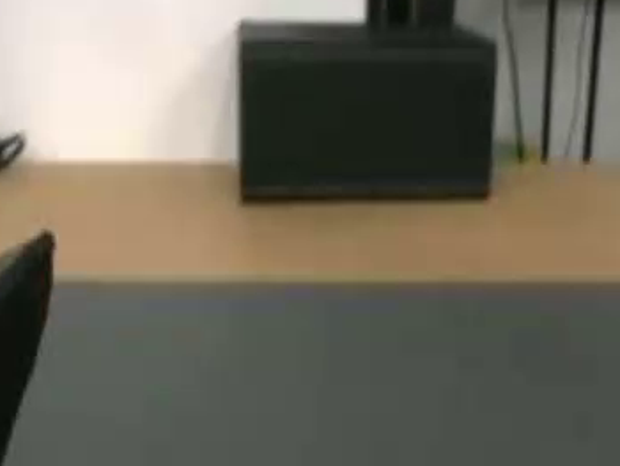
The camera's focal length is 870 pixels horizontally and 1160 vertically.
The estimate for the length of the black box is 19.5 centimetres.
